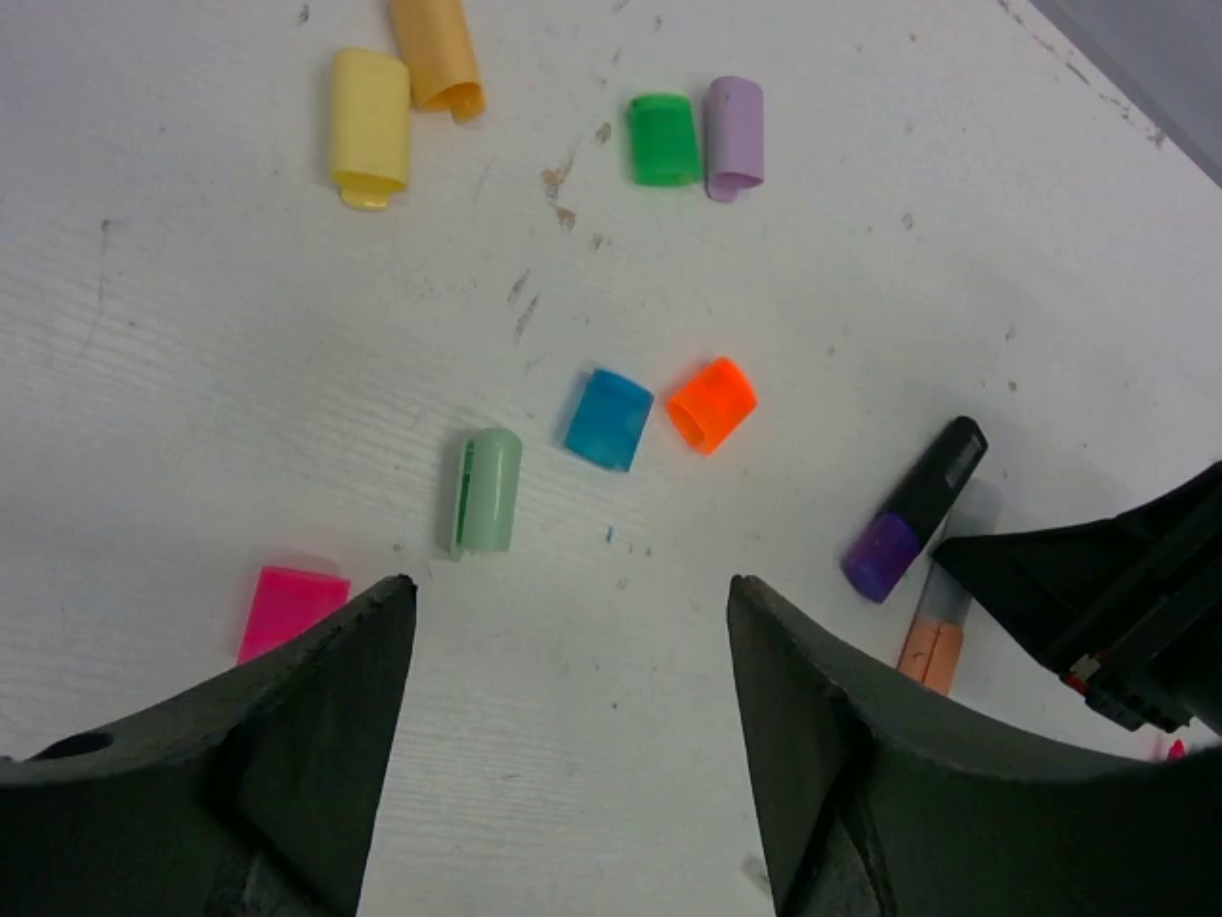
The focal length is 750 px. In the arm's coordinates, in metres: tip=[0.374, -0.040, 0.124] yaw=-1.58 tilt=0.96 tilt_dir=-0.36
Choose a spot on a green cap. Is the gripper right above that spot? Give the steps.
Green cap: at (659, 119)
Going straight down, the gripper lands at: (451, 549)
Offset right in the image ≈ 0.075 m
Offset up in the image ≈ 0.158 m
Image right, in the arm's axes = (cos(yaw), sin(yaw)) = (cos(-1.58), sin(-1.58)) = (-0.009, -1.000)
Image up, in the arm's axes = (-sin(yaw), cos(yaw)) = (1.000, -0.009)
Move = offset right * image right + offset up * image up = 0.075 * (-0.009, -1.000) + 0.158 * (1.000, -0.009) = (0.157, -0.076) m
New position = tip + move = (0.374, -0.040) + (0.157, -0.076) = (0.531, -0.116) m
Distance to move = sqrt(0.157^2 + (-0.076)^2) = 0.174 m
Lined up (within 0.02 m)? 0.174 >= 0.02, so no
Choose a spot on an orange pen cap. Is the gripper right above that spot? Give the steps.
Orange pen cap: at (715, 402)
Going straight down, the gripper lands at: (451, 549)
Offset right in the image ≈ 0.100 m
Offset up in the image ≈ 0.054 m
Image right, in the arm's axes = (cos(yaw), sin(yaw)) = (cos(-1.58), sin(-1.58)) = (-0.009, -1.000)
Image up, in the arm's axes = (-sin(yaw), cos(yaw)) = (1.000, -0.009)
Move = offset right * image right + offset up * image up = 0.100 * (-0.009, -1.000) + 0.054 * (1.000, -0.009) = (0.053, -0.100) m
New position = tip + move = (0.374, -0.040) + (0.053, -0.100) = (0.427, -0.140) m
Distance to move = sqrt(0.053^2 + (-0.100)^2) = 0.113 m
Lined up (within 0.02 m)? 0.113 >= 0.02, so no
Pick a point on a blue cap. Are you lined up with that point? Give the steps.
Blue cap: at (613, 411)
Going straight down, the gripper lands at: (451, 549)
Offset right in the image ≈ 0.057 m
Offset up in the image ≈ 0.048 m
Image right, in the arm's axes = (cos(yaw), sin(yaw)) = (cos(-1.58), sin(-1.58)) = (-0.009, -1.000)
Image up, in the arm's axes = (-sin(yaw), cos(yaw)) = (1.000, -0.009)
Move = offset right * image right + offset up * image up = 0.057 * (-0.009, -1.000) + 0.048 * (1.000, -0.009) = (0.047, -0.057) m
New position = tip + move = (0.374, -0.040) + (0.047, -0.057) = (0.421, -0.097) m
Distance to move = sqrt(0.047^2 + (-0.057)^2) = 0.074 m
Lined up (within 0.02 m)? 0.074 >= 0.02, so no
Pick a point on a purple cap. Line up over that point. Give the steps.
Purple cap: at (732, 100)
Going straight down, the gripper lands at: (451, 549)
Offset right in the image ≈ 0.104 m
Offset up in the image ≈ 0.171 m
Image right, in the arm's axes = (cos(yaw), sin(yaw)) = (cos(-1.58), sin(-1.58)) = (-0.009, -1.000)
Image up, in the arm's axes = (-sin(yaw), cos(yaw)) = (1.000, -0.009)
Move = offset right * image right + offset up * image up = 0.104 * (-0.009, -1.000) + 0.171 * (1.000, -0.009) = (0.170, -0.106) m
New position = tip + move = (0.374, -0.040) + (0.170, -0.106) = (0.544, -0.146) m
Distance to move = sqrt(0.170^2 + (-0.106)^2) = 0.200 m
Lined up to begin with (within 0.02 m)? 0.200 >= 0.02, so no
